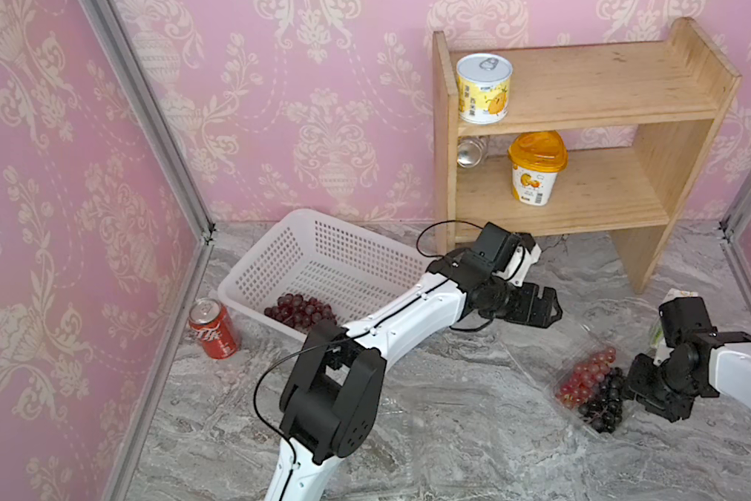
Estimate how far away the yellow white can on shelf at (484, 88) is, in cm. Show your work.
Actual span ≈ 9.8 cm
Edges: (484, 52), (484, 125)
Span in the image = 125 - 52 = 73 px
Focal length ≈ 550 px
Depth = focal length × actual span / span in the image = 550 × 9.8 / 73 = 73.8 cm
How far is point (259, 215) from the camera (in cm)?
125.9
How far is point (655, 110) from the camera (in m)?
0.78
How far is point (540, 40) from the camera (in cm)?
94.0
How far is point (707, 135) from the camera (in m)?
0.81
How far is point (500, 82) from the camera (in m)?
0.72
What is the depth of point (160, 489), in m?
0.87
